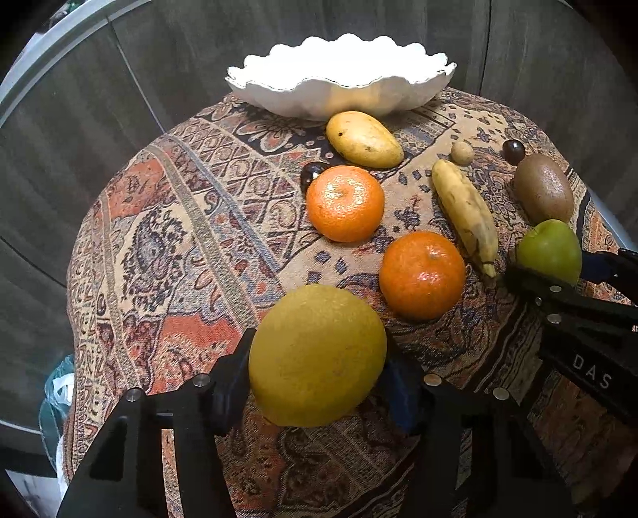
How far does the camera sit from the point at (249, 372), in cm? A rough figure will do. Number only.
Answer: 9
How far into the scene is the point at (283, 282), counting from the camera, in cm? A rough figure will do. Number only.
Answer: 15
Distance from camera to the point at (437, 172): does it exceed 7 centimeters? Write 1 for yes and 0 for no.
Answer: 1
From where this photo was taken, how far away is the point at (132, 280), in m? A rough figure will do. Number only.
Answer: 0.16
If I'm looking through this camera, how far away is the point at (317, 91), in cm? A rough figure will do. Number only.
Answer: 16
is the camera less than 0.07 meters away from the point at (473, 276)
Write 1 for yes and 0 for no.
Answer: 0
